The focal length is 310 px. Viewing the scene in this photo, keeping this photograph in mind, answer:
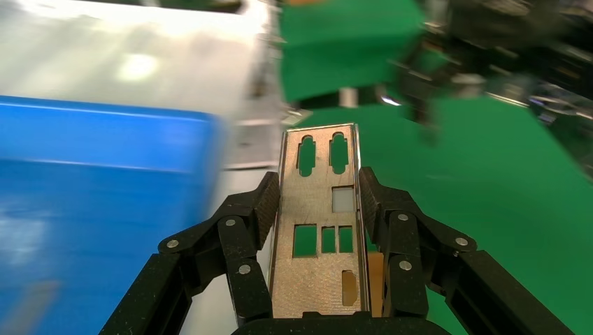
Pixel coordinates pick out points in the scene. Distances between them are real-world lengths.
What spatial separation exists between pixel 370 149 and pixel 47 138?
1.858 feet

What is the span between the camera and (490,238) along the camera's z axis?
50.8 cm

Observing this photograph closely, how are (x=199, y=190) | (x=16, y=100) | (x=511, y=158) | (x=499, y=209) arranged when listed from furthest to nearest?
(x=511, y=158), (x=499, y=209), (x=16, y=100), (x=199, y=190)

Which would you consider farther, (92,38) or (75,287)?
(92,38)

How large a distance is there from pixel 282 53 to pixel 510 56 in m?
1.056

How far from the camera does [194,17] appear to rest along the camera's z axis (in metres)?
0.537

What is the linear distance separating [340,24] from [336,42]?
0.091m

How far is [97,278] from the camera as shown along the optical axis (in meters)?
0.232

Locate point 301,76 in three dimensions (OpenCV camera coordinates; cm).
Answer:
(1.5, -38.5, 123.0)

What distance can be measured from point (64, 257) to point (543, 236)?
0.651m

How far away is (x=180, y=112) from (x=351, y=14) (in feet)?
3.872

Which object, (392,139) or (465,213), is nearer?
(465,213)

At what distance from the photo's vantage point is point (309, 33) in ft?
3.789

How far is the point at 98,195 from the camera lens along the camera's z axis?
281mm

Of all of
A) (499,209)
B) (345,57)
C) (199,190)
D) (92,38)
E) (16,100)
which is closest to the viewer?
(199,190)

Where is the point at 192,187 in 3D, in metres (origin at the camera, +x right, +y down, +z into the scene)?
(-0.073, 0.011, 0.211)

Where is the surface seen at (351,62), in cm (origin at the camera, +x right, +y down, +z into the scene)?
(21.4, -43.2, 120.2)

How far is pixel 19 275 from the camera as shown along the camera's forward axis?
0.231 meters

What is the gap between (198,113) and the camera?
0.876 feet

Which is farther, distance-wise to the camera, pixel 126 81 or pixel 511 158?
pixel 511 158

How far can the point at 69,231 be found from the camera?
256mm

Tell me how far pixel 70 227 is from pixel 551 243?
656mm

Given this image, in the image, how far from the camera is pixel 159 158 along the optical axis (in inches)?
11.60
